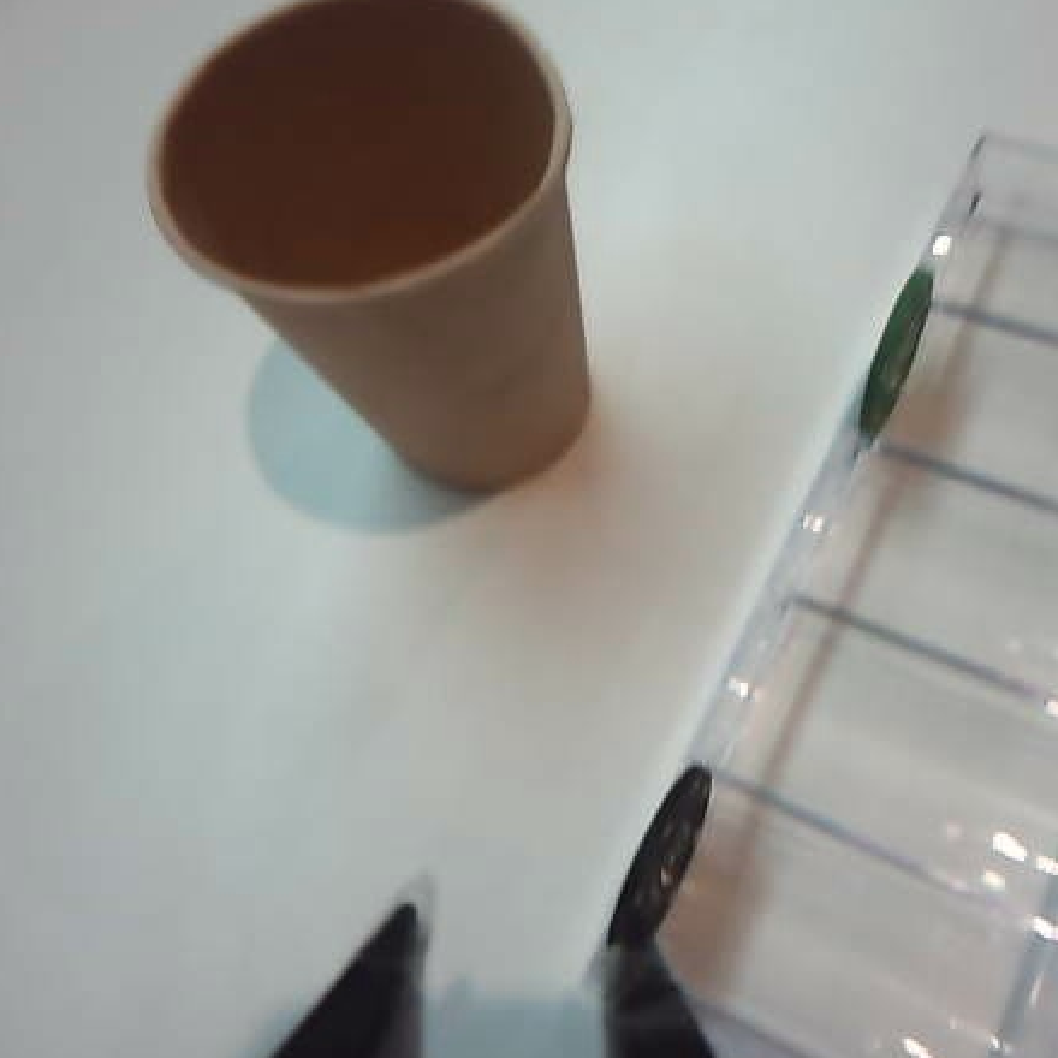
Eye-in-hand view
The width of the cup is 9.2 centimetres.
